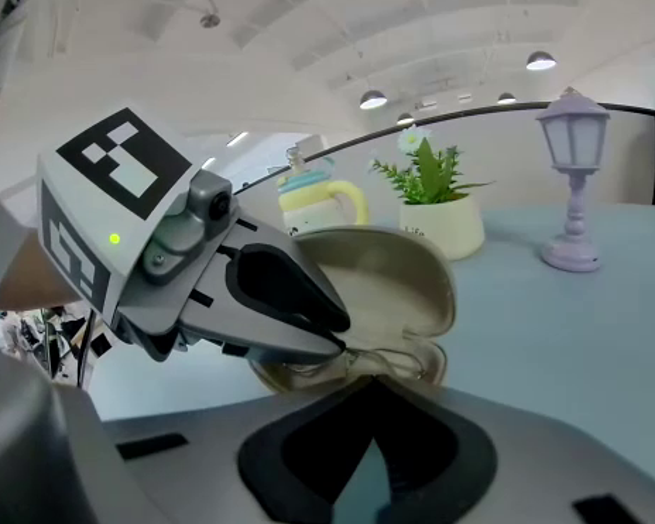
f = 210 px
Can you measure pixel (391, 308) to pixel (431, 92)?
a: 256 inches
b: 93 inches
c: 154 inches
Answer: a
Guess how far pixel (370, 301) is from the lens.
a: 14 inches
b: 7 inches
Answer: b
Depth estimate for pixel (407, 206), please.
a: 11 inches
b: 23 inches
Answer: a
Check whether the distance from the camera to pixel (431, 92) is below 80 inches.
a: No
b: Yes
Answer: a
